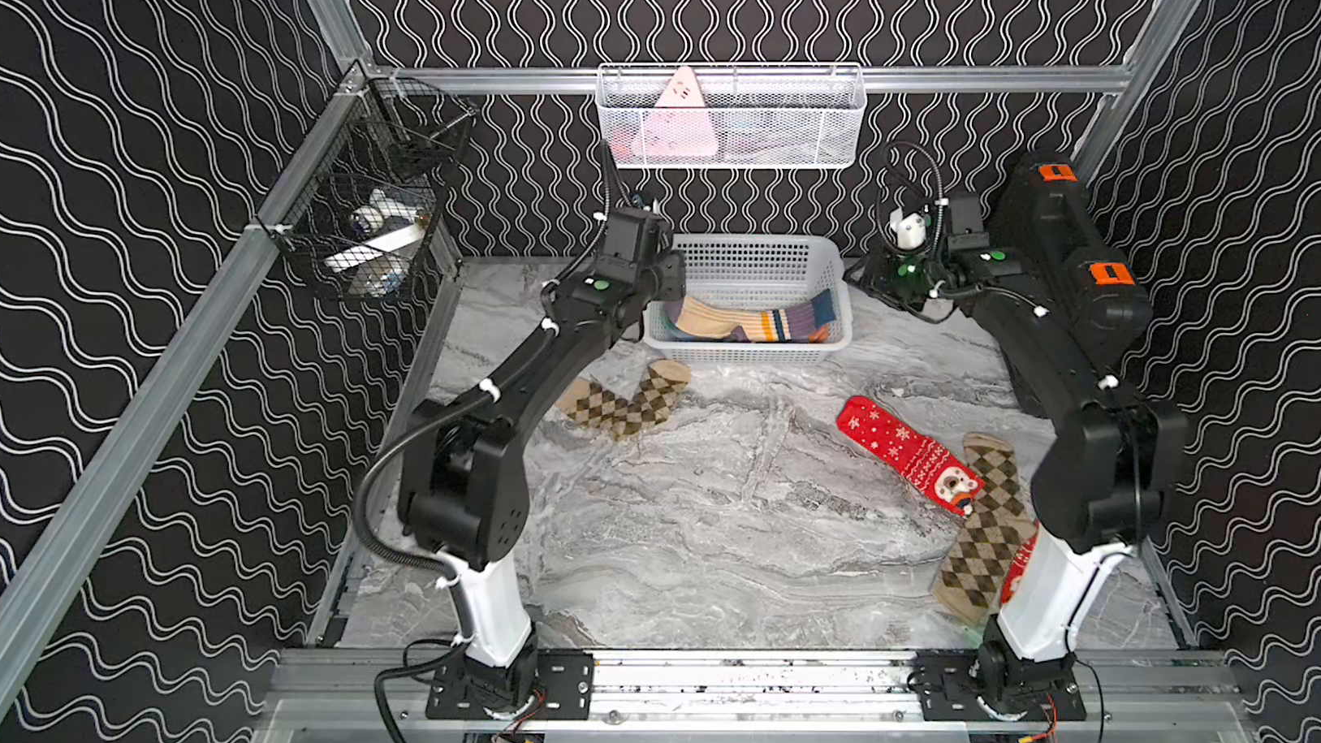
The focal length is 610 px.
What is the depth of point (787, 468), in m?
0.951
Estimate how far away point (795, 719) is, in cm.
75.1
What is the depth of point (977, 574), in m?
0.847
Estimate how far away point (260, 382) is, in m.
0.741
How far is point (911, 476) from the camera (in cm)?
92.9
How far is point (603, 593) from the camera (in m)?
0.835
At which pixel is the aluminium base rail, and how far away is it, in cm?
(661, 685), 77.2 cm
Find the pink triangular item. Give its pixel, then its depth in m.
(680, 124), 0.878 m
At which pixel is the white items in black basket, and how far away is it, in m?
(379, 257), 0.744 m
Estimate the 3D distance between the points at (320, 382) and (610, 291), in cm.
50.3
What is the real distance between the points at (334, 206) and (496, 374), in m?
0.546
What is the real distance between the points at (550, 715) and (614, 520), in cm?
25.2
